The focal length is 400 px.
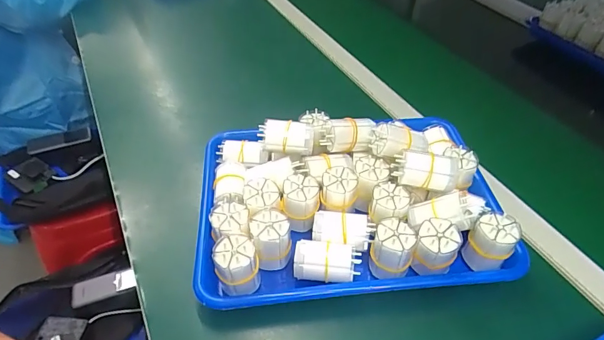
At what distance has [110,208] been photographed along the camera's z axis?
816 mm

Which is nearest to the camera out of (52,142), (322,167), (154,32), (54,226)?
(322,167)

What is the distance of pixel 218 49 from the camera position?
0.95 metres

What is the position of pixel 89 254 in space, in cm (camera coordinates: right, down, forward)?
(-45.3, 17.9, 85.5)

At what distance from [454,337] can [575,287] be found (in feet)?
0.47

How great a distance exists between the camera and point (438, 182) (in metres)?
0.42

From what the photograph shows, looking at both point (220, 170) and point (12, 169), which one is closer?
point (220, 170)

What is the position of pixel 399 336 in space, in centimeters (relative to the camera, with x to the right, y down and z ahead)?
(9.2, 15.7, 37.8)

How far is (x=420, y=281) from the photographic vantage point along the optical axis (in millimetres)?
379

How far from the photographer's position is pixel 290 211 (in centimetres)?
42.6

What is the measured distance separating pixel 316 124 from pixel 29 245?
1.26 meters

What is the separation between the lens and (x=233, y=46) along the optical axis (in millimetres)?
874

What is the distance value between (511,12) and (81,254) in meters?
1.05

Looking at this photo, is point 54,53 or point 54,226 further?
point 54,53

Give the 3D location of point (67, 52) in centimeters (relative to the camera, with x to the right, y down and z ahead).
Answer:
(-59.0, -29.7, 101.0)

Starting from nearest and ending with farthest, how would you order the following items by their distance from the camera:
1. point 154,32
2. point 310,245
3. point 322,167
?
point 310,245, point 322,167, point 154,32

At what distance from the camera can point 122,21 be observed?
0.98 meters

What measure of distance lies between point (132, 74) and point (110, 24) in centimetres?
18.0

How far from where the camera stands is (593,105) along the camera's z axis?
0.73 meters

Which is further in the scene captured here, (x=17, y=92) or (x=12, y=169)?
(x=17, y=92)

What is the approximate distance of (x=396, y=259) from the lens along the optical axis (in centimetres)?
37.8

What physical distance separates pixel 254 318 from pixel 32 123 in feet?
3.10

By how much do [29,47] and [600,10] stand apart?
121.2cm
